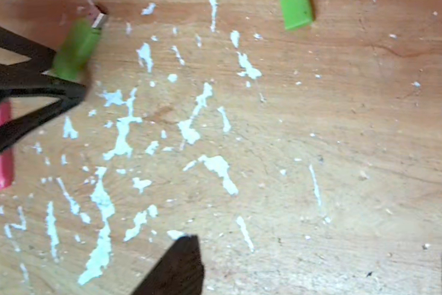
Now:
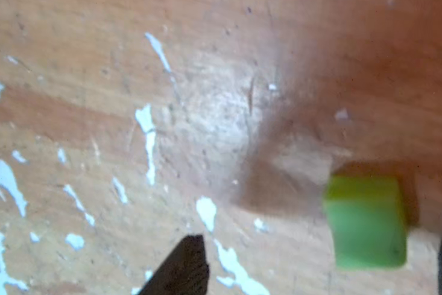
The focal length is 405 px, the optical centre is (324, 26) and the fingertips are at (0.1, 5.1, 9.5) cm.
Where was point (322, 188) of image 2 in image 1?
[280, 8]
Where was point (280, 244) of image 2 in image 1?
[265, 43]
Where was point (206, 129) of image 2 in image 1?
out of view
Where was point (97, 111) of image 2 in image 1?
[194, 3]
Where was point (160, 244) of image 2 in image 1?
[212, 63]
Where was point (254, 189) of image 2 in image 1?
[254, 19]
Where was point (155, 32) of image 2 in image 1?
out of view
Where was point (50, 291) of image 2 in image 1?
[153, 117]
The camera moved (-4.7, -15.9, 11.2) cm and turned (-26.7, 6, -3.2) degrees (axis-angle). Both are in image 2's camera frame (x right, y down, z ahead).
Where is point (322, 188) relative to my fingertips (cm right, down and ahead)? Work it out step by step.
Match in image 1: (280, 8)
Lens distortion: small
With the camera's turn undone = (280, 8) rotated by (26.7, -6, 3.2) degrees = (233, -208)
Parallax in y = -208 - 188 = -396 px
Pixels from centre = -208 - 26 = -234 px
Depth = (focal length * move down - pixels from centre * move ahead) / parallax = (405 * (-15.9) - (-234) * 11.2) / (-396) = (-6439.5 - (-2620.8)) / (-396) = -3818.7 / (-396) = 9.6 cm
Right of the camera ≈ -0.1 cm
Down from the camera ≈ 3.6 cm
Offset = (right, down, depth) - fingertips = (-0.1, 3.6, 9.6) - (0.1, 5.1, 9.5) = (-0.2, -1.5, 0.1) cm
Between the fingers? maybe
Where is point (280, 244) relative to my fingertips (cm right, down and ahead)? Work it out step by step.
Match in image 1: (265, 43)
Lens distortion: small
With the camera's turn undone = (265, 43) rotated by (26.7, -6, 3.2) degrees = (217, -164)
Parallax in y = -164 - 244 = -408 px
Pixels from centre = -164 - 26 = -190 px
Depth = (focal length * move down - pixels from centre * move ahead) / parallax = (405 * (-15.9) - (-190) * 11.2) / (-408) = (-6439.5 - (-2128)) / (-408) = -4311.5 / (-408) = 10.6 cm
Right of the camera ≈ -1.2 cm
Down from the camera ≈ 5.3 cm
Offset = (right, down, depth) - fingertips = (-1.2, 5.3, 10.6) - (0.1, 5.1, 9.5) = (-1.3, 0.2, 1.1) cm
Between the fingers? maybe
